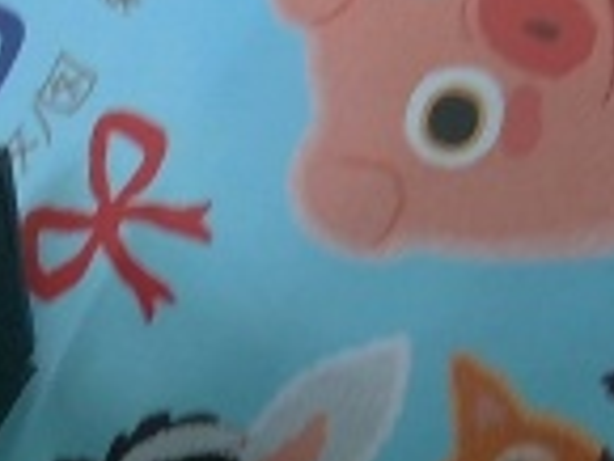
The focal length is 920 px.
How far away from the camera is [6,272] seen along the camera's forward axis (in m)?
0.087

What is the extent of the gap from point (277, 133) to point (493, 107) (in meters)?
0.021

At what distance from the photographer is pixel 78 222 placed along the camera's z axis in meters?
0.094

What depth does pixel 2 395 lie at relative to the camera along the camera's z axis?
0.088m

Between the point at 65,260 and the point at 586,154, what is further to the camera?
the point at 65,260

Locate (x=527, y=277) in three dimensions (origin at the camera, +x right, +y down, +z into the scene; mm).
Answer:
(18, 4, 73)

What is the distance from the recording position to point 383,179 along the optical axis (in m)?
0.080

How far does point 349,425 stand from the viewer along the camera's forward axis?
78 millimetres

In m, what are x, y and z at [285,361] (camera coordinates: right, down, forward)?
(-0.002, 0.011, 0.081)

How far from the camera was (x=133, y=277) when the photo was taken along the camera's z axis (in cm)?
9.0

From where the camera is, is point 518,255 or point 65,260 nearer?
point 518,255

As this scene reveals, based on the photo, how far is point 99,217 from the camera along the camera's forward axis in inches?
3.66

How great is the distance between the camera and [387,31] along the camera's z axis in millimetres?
82

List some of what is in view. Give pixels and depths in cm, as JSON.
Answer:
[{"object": "cover", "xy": [552, 31], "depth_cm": 7.5}]
